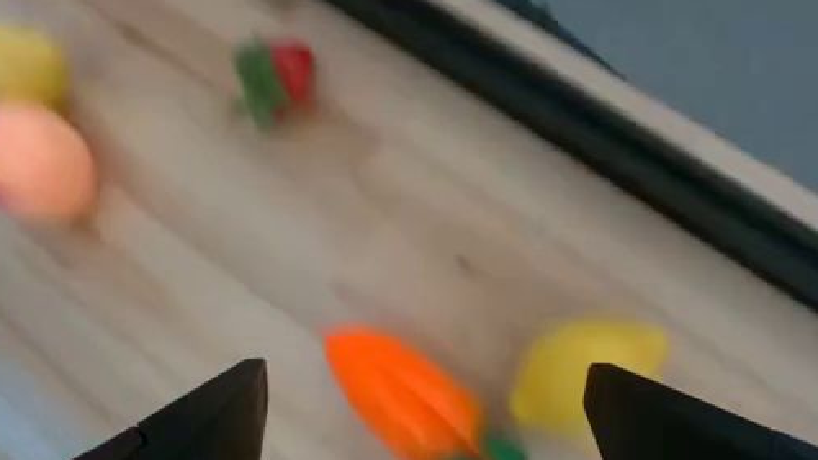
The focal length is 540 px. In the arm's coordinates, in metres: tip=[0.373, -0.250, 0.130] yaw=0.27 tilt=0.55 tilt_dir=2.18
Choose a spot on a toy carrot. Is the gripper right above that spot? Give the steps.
Toy carrot: at (408, 401)
Spot straight below the gripper: (450, 383)
Offset right in the picture ≈ -0.015 m
Offset up in the picture ≈ -0.007 m
Picture right, in the arm's axes = (cos(yaw), sin(yaw)) = (cos(0.27), sin(0.27)) = (0.964, 0.267)
Picture up, in the arm's axes = (-sin(yaw), cos(yaw)) = (-0.267, 0.964)
Move = offset right × picture right + offset up × picture up = -0.015 × (0.964, 0.267) + (-0.007) × (-0.267, 0.964) = (-0.013, -0.011) m
Goal = tip + move = (0.373, -0.250) + (-0.013, -0.011) = (0.360, -0.261) m
Length of the move = √((-0.013)² + (-0.011)²) = 0.017 m
Lined up (within 0.02 m)? 0.017 < 0.02, so yes
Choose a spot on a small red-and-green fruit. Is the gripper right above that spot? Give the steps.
Small red-and-green fruit: at (277, 77)
Spot straight below the gripper: (450, 383)
Offset right in the picture ≈ -0.072 m
Offset up in the picture ≈ 0.131 m
Picture right, in the arm's axes = (cos(yaw), sin(yaw)) = (cos(0.27), sin(0.27)) = (0.964, 0.267)
Picture up, in the arm's axes = (-sin(yaw), cos(yaw)) = (-0.267, 0.964)
Move = offset right × picture right + offset up × picture up = -0.072 × (0.964, 0.267) + 0.131 × (-0.267, 0.964) = (-0.104, 0.107) m
Goal = tip + move = (0.373, -0.250) + (-0.104, 0.107) = (0.269, -0.143) m
Length of the move = √((-0.104)² + 0.107²) = 0.149 m
Lined up (within 0.02 m)? 0.149 ≥ 0.02, so no
